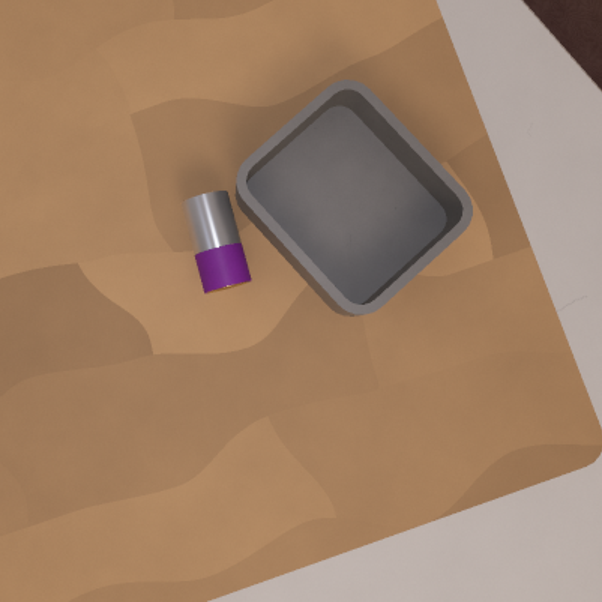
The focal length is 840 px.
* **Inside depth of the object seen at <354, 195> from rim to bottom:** 3.1 cm
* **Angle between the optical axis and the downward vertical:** 6 deg
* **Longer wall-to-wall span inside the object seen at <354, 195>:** 9.1 cm
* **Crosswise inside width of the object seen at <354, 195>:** 7.7 cm
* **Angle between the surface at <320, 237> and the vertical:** 90 deg
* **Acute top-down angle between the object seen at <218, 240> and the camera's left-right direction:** 75 deg
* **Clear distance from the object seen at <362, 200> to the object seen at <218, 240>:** 0.4 cm
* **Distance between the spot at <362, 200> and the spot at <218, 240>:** 8.5 cm
